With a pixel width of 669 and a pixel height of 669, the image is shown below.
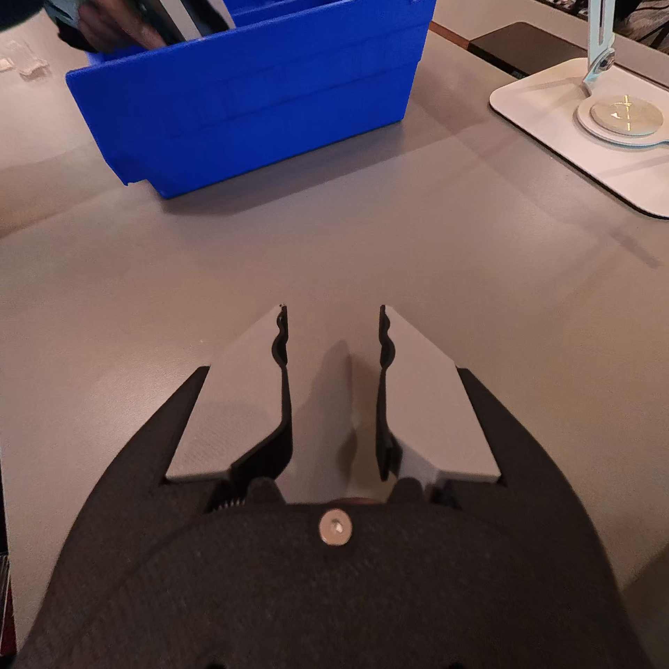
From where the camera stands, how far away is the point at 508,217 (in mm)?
243

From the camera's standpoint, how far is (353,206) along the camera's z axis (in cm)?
25.7

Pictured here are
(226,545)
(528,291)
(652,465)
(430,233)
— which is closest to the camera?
(226,545)

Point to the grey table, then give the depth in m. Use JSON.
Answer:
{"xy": [470, 289], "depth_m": 0.215}

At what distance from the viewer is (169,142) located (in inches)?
9.00

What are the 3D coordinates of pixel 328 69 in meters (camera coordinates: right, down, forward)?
(-0.005, -0.219, 0.232)

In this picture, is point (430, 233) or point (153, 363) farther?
point (430, 233)

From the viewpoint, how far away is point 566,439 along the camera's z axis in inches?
6.66

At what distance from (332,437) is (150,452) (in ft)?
0.40

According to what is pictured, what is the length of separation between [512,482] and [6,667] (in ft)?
1.15

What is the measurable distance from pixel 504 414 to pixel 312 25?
0.28 m

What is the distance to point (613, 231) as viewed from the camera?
0.763 ft

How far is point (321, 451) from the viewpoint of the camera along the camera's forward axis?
17.2 cm

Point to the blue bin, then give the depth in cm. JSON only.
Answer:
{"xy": [253, 94], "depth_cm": 22.4}

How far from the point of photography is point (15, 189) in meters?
0.28

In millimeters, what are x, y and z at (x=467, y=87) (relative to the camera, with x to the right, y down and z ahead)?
(156, -289, 329)

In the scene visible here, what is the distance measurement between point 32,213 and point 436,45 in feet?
1.68

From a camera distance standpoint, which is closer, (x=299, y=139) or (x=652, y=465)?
(x=652, y=465)

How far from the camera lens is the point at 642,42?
173.5cm
